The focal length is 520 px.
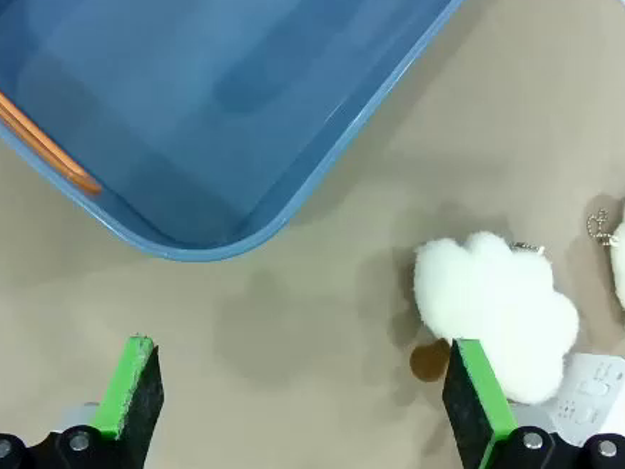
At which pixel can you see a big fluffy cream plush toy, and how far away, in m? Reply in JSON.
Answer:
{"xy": [497, 297], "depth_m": 0.238}

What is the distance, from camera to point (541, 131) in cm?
29.5

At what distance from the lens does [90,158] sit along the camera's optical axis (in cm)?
23.1

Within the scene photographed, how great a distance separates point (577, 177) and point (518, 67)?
7.9cm

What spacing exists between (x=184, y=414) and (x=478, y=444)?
0.563ft

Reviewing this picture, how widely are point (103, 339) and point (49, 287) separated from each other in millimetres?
38

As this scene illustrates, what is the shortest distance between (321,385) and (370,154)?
12.3cm

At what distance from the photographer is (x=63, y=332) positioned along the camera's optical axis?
229 mm

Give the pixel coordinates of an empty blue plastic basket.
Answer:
[206, 247]

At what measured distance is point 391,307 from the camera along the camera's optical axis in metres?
0.265

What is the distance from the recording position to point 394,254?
267mm

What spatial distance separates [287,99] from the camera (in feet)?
0.833

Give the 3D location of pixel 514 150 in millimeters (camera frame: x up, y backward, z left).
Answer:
(49, -289, -121)

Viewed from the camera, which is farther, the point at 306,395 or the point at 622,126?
the point at 622,126

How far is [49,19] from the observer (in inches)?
9.03

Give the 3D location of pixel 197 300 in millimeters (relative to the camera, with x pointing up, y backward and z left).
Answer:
(-32, -245, 56)

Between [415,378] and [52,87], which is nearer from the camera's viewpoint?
[52,87]

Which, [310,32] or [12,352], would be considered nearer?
[12,352]

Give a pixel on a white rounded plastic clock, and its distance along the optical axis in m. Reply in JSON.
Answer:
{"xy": [611, 392], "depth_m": 0.223}

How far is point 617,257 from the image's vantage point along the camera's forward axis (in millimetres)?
282
